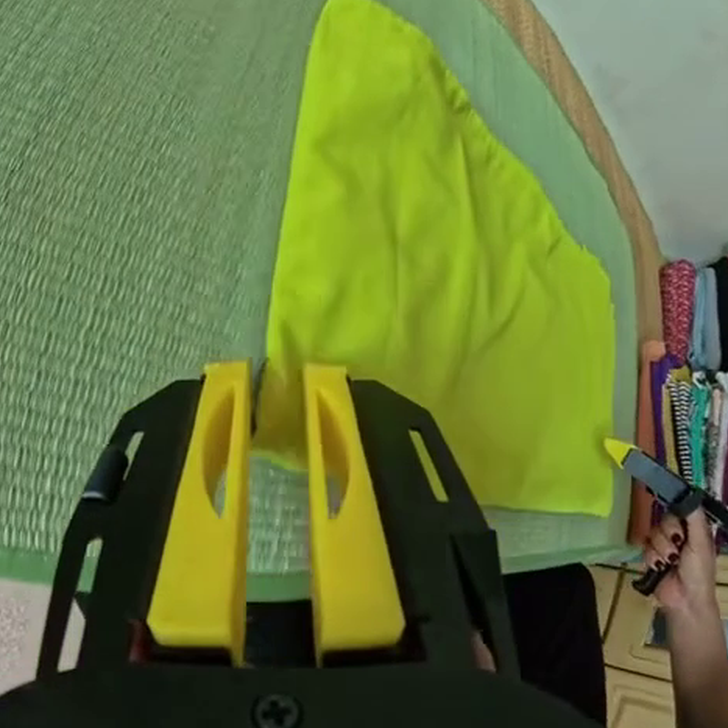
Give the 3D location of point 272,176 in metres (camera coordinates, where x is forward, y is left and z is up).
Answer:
(0.319, 0.068, 0.147)

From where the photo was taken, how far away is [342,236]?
1.137 feet

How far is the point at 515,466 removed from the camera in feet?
1.803

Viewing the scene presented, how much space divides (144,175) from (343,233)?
0.533 feet

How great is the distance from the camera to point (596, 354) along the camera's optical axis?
0.819m

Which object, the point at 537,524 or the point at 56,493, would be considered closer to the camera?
the point at 56,493

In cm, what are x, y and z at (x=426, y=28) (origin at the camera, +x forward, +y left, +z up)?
(52.2, -10.9, 47.4)

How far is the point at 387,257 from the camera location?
378 millimetres

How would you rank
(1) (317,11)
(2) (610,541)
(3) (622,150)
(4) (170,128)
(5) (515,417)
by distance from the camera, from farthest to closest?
(3) (622,150)
(2) (610,541)
(5) (515,417)
(1) (317,11)
(4) (170,128)

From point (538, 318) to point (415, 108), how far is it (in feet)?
1.112

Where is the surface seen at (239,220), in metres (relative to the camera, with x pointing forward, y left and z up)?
(0.294, 0.087, 0.104)

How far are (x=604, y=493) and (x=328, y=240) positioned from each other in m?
0.803

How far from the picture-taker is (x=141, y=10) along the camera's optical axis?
244 mm

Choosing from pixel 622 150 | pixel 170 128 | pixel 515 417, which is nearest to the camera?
pixel 170 128

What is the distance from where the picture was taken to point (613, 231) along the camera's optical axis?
1.131 metres

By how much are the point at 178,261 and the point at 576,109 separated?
4.048 ft

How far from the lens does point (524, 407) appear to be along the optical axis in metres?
0.572

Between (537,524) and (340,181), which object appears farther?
(537,524)

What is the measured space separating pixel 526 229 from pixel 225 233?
1.597 ft

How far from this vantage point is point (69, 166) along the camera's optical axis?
0.683ft

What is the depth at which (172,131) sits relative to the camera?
26.2 cm

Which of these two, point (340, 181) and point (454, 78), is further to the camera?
point (454, 78)

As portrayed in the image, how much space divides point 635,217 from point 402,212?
4.953ft
